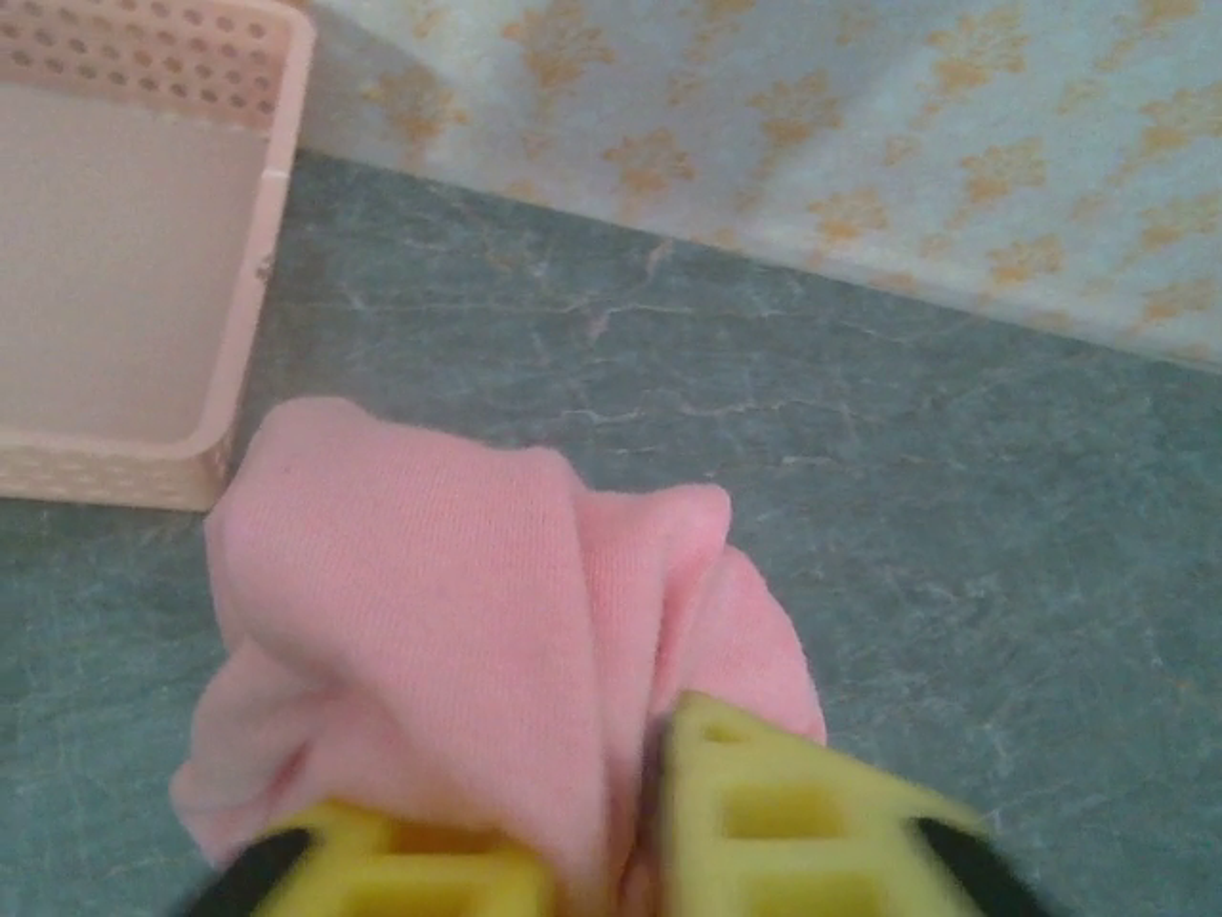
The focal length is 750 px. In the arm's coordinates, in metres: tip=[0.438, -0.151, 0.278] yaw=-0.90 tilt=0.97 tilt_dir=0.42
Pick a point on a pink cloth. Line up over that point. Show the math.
Pink cloth: pixel (464, 631)
Where the gripper would land: (611, 738)
Gap right in the image: about -0.021 m
Gap up in the image: about 0.008 m
Image right, in the arm's axes = (cos(yaw), sin(yaw)) = (cos(-0.90), sin(-0.90)) = (0.622, -0.783)
Image up, in the arm's axes = (-sin(yaw), cos(yaw)) = (0.783, 0.622)
Move = gap right * image right + gap up * image up = -0.021 * (0.622, -0.783) + 0.008 * (0.783, 0.622) = (-0.007, 0.021) m
Goal = tip + move = (0.438, -0.151) + (-0.007, 0.021) = (0.431, -0.130) m
Length of the move = sqrt((-0.007)^2 + 0.021^2) = 0.022 m
Lined up to begin with (within 0.02 m)? 0.022 >= 0.02, so no
